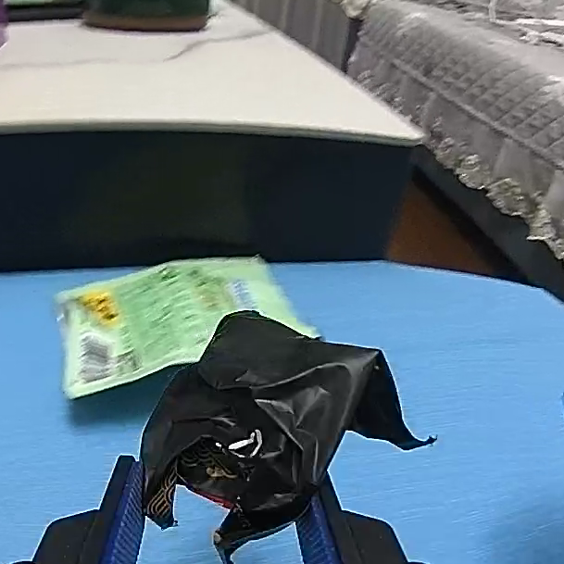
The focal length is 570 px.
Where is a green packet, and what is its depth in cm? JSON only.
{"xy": [127, 329], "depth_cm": 28.3}
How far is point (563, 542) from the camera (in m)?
0.216
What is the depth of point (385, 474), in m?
0.244
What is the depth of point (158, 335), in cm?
26.7
